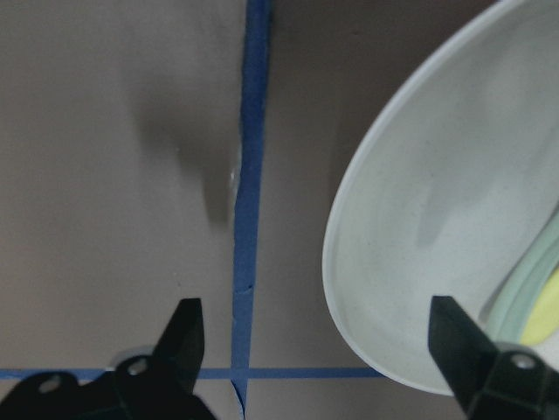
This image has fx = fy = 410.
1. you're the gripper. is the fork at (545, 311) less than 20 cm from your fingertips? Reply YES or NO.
YES
